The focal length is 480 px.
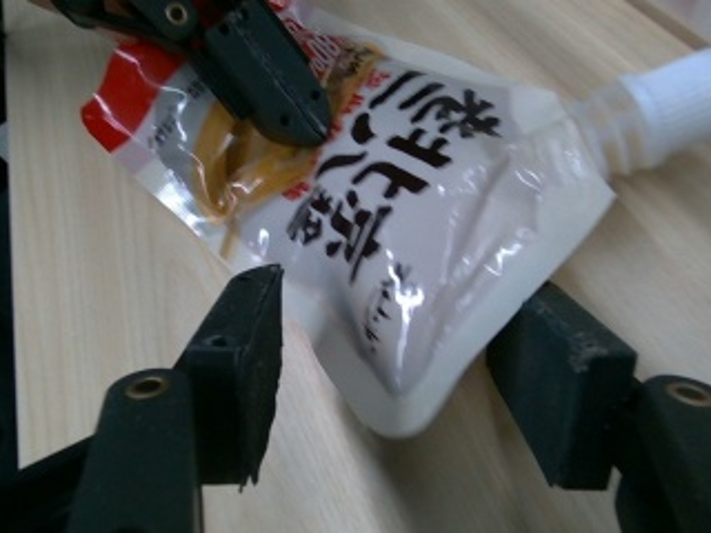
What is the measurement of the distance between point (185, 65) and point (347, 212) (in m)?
0.07

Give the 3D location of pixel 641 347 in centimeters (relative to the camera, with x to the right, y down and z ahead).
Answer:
(5.9, 1.7, 10.1)

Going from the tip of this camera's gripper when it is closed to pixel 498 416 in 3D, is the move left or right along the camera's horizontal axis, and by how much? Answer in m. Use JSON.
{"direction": "right", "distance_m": 0.026}

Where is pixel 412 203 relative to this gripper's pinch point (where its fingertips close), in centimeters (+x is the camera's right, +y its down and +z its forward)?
(0.7, -2.2, -1.2)

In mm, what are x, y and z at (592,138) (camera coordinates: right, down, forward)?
(51, -27, 105)

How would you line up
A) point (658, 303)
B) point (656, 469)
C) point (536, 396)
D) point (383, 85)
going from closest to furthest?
point (656, 469) < point (536, 396) < point (658, 303) < point (383, 85)

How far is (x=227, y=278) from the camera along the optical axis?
0.14 metres

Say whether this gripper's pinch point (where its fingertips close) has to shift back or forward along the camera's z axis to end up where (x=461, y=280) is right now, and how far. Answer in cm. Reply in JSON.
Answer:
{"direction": "back", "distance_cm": 2.0}

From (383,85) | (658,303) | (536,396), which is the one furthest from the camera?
(383,85)

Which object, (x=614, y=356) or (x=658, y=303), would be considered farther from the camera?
(x=658, y=303)

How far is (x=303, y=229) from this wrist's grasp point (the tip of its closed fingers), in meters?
0.03

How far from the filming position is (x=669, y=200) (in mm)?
111

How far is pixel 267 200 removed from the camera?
13.0 centimetres

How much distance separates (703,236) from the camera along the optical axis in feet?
0.35

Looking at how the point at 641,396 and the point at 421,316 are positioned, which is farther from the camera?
the point at 421,316

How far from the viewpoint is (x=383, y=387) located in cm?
9.6

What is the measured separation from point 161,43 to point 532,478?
0.13 metres

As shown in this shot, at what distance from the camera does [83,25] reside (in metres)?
0.11

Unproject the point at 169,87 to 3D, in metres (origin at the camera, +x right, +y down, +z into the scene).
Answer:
(-0.052, -0.050, 0.132)

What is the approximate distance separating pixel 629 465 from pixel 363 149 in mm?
82

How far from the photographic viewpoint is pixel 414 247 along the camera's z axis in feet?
0.32

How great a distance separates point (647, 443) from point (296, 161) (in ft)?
0.33

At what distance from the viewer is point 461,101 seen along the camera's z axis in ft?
0.37

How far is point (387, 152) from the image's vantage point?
4.36 inches

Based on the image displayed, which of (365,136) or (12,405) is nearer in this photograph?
(365,136)

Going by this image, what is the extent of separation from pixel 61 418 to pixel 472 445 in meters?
0.12

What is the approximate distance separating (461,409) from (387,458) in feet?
0.07
